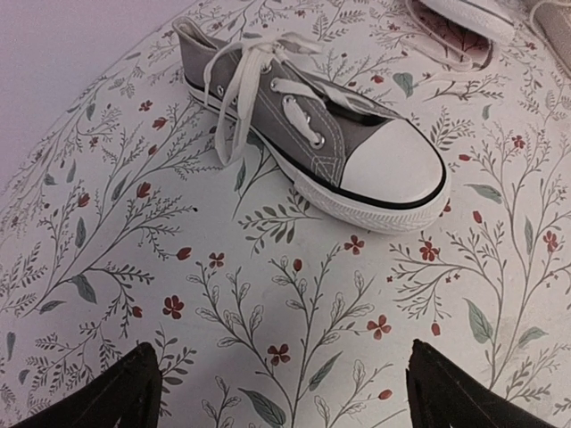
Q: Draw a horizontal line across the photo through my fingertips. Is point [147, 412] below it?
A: yes
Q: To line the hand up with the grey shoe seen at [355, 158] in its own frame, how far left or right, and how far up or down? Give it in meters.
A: right 0.040m, then up 0.041m
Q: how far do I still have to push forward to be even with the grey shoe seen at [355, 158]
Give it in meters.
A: 0.101m
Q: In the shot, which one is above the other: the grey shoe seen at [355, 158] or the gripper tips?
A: the grey shoe seen at [355, 158]
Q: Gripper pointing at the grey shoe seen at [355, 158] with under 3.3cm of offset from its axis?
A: no
